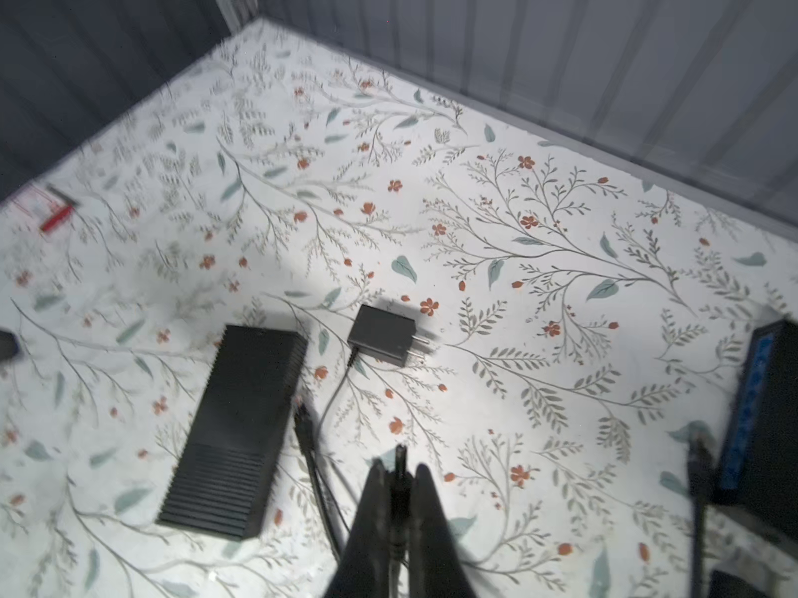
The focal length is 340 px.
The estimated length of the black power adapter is 5.2 cm.
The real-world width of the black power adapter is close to 3.7 cm.
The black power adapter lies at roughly 27.5 cm from the camera.
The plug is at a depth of 9.3 cm.
